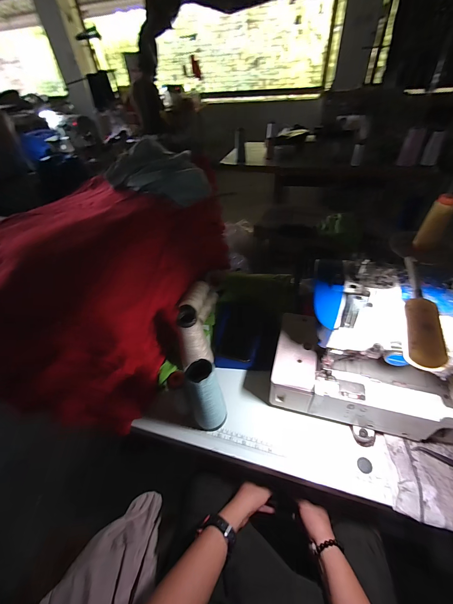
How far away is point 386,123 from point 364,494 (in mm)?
1713

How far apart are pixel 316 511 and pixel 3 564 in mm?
1417

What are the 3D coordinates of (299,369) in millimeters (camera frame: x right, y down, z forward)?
(138, 127, 491)

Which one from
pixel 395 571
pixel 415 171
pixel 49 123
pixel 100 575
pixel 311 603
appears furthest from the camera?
pixel 49 123

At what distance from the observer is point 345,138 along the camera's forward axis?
150.2 centimetres

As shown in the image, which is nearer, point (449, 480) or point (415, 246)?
point (449, 480)

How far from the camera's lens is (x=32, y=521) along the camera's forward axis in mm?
1115

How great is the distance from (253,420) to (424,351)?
385mm

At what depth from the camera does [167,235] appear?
1.870 feet

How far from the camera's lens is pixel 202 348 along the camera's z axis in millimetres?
560

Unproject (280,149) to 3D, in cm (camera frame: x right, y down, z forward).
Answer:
(33.4, -93.9, 160.1)

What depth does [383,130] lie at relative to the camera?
1405 mm

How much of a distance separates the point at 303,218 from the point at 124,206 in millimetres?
1523

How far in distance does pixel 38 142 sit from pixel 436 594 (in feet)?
10.481

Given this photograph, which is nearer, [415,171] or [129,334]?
[129,334]

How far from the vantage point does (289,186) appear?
1909 mm

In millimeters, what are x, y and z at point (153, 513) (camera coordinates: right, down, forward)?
(-165, 480, 591)

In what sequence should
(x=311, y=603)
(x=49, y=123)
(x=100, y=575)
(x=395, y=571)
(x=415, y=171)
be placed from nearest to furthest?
(x=311, y=603) < (x=100, y=575) < (x=395, y=571) < (x=415, y=171) < (x=49, y=123)

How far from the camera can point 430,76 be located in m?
1.398

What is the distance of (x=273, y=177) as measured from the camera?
194.7 cm

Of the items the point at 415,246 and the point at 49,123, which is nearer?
the point at 415,246

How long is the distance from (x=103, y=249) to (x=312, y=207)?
61.76 inches

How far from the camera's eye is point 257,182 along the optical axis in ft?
6.719
